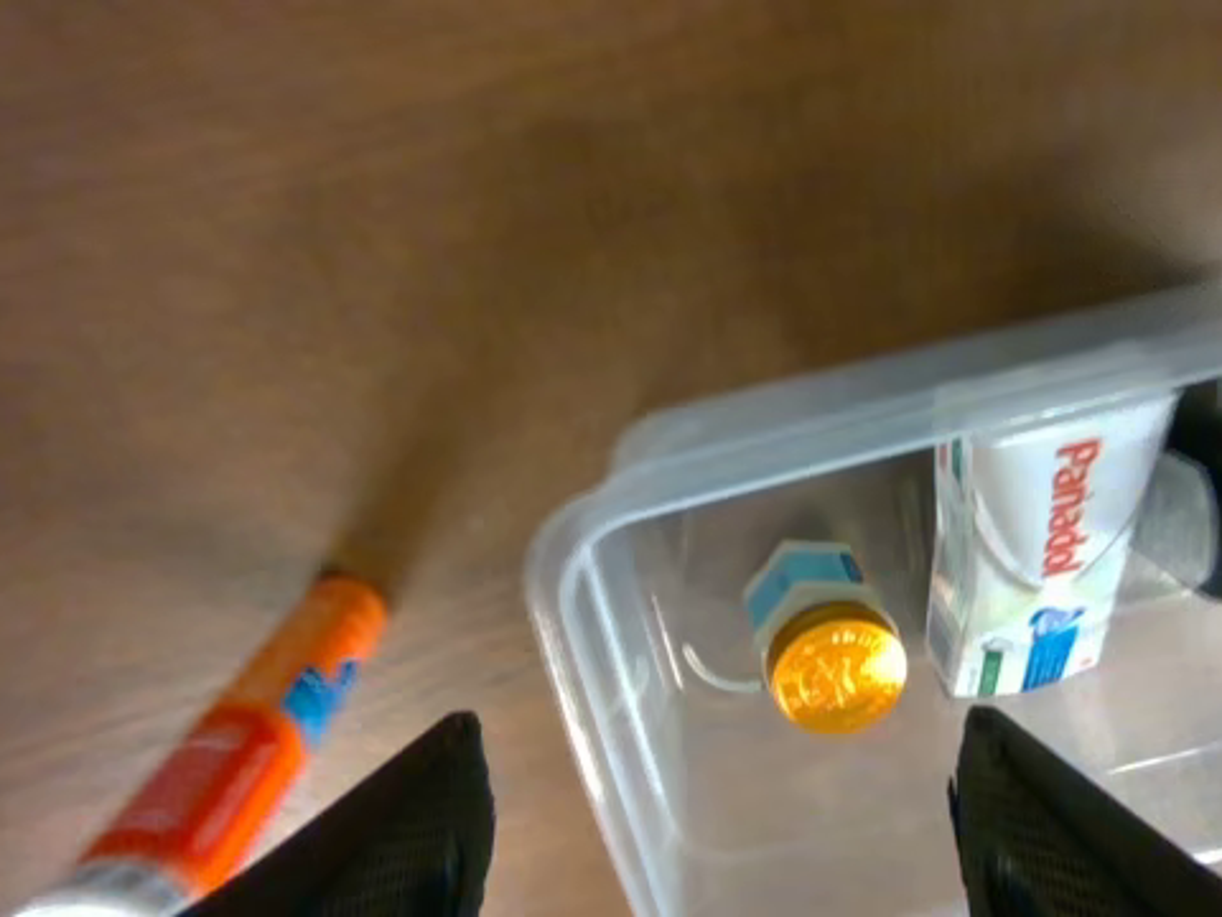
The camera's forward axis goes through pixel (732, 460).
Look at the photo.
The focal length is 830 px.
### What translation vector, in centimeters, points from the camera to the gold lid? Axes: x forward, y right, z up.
(23.1, 3.0, -5.7)

